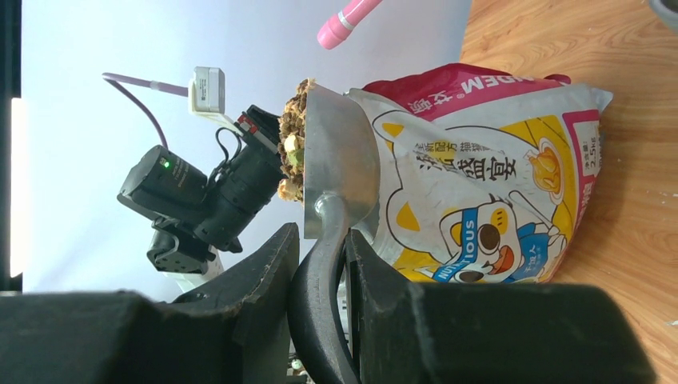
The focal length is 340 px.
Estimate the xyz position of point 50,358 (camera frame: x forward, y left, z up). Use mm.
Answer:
(30, 25, -15)

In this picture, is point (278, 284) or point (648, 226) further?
point (648, 226)

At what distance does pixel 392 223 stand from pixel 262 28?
2.204 feet

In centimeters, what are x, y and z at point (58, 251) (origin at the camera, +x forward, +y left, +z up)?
(81.1, 66.1, -14.7)

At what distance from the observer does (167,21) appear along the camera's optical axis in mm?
744

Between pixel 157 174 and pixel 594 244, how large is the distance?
46.4 cm

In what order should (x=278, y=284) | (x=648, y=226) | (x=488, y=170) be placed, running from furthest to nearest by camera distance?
(x=648, y=226), (x=488, y=170), (x=278, y=284)

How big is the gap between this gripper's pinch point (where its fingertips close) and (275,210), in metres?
0.719

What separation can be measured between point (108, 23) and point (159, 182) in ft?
2.085

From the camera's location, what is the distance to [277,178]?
0.355 m

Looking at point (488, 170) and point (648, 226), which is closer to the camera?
point (488, 170)

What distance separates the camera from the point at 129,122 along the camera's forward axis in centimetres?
77.4

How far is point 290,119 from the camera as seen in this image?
0.641 feet

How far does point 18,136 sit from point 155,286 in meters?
0.449

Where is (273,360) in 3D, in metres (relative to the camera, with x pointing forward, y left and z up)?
(0.092, 0.017, -0.046)

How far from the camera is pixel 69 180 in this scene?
0.781 meters

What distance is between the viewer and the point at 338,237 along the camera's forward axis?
13.1cm

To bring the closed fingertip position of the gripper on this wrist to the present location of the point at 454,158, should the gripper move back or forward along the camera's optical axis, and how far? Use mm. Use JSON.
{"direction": "forward", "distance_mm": 147}

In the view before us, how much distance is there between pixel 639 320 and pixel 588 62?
0.303 metres

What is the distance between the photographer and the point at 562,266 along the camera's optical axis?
0.419 metres

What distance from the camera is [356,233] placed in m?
0.131

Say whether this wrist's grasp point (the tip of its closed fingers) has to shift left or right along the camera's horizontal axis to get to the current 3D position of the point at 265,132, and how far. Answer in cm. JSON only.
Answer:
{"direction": "left", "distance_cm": 6.3}

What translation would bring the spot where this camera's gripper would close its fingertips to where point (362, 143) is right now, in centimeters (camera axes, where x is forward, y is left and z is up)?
(2.1, -1.9, 4.1)

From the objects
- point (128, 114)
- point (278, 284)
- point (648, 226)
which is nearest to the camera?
point (278, 284)

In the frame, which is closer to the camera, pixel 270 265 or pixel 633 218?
pixel 270 265

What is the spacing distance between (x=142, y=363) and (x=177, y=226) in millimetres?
352

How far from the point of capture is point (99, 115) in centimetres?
76.3
